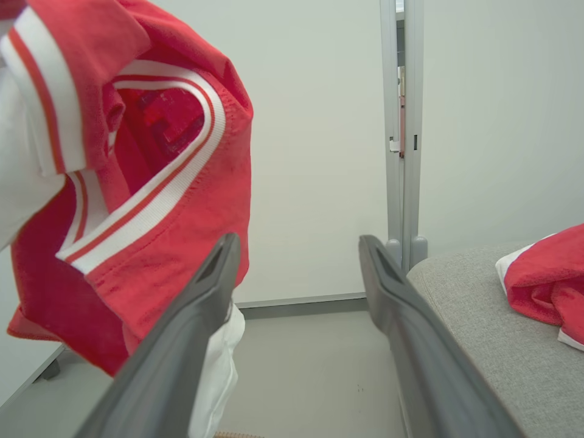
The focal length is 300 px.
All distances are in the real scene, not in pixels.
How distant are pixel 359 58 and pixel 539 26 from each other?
0.37 meters

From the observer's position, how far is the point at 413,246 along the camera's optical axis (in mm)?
774

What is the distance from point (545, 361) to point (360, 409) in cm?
43.5

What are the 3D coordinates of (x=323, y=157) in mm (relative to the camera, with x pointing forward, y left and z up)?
(718, -76, 146)

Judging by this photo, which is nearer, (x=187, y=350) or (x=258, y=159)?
(x=187, y=350)

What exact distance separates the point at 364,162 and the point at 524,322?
1.562ft

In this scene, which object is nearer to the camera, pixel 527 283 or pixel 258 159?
pixel 527 283

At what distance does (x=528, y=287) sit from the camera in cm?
32.0

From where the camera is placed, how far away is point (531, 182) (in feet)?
2.32

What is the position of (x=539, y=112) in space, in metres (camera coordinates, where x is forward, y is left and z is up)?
(0.650, -0.552, 0.238)

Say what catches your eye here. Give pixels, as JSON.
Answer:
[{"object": "hanging garment", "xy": [142, 201]}]

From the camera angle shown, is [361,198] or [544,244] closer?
[544,244]

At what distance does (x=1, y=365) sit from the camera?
2.086 feet

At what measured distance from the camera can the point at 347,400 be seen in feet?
2.07

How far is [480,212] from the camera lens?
74.1 centimetres

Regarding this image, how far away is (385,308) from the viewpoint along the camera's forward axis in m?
0.08

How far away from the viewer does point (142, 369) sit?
6.2cm

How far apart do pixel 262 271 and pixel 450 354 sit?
78.9 cm
